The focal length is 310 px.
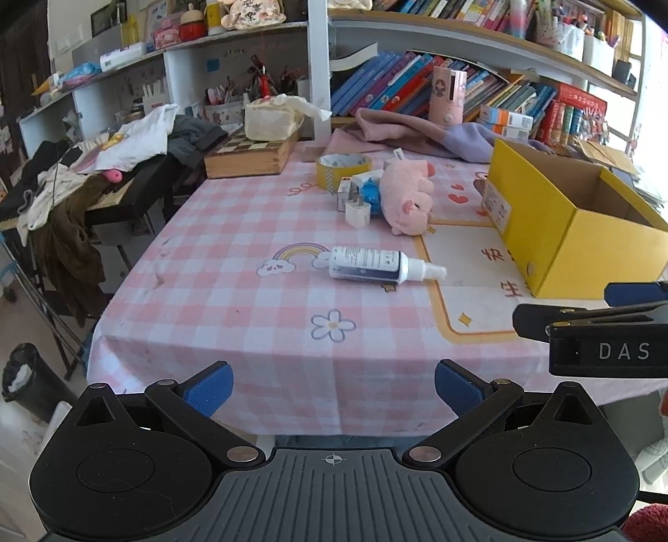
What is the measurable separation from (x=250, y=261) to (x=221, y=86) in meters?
0.768

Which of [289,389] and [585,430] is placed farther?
[289,389]

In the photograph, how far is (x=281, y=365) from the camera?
267 millimetres

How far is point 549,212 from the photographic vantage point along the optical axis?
268mm

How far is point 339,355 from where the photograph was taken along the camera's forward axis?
259 mm

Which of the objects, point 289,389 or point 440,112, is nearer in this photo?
point 289,389

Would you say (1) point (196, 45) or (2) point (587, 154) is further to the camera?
(1) point (196, 45)

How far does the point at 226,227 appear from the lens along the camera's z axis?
408 millimetres

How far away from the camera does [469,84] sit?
2.044 ft

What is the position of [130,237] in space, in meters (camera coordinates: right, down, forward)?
(-0.767, -0.192, 0.977)

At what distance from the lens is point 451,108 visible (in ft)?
1.997

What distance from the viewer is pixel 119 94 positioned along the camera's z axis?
0.797m

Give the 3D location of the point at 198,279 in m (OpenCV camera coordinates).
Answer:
(-0.157, -0.010, 0.332)

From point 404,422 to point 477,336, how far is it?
0.480 ft

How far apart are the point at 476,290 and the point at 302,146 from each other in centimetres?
52.0

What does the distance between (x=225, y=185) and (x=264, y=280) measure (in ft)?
0.940

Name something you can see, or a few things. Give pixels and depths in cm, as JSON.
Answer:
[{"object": "white spray bottle", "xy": [378, 267], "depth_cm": 30.2}, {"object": "pink plush pig", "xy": [407, 200], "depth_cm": 35.4}, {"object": "open yellow box", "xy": [576, 234], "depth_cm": 23.8}, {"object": "tape roll", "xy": [343, 170], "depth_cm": 45.0}]

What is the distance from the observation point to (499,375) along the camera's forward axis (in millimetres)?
260
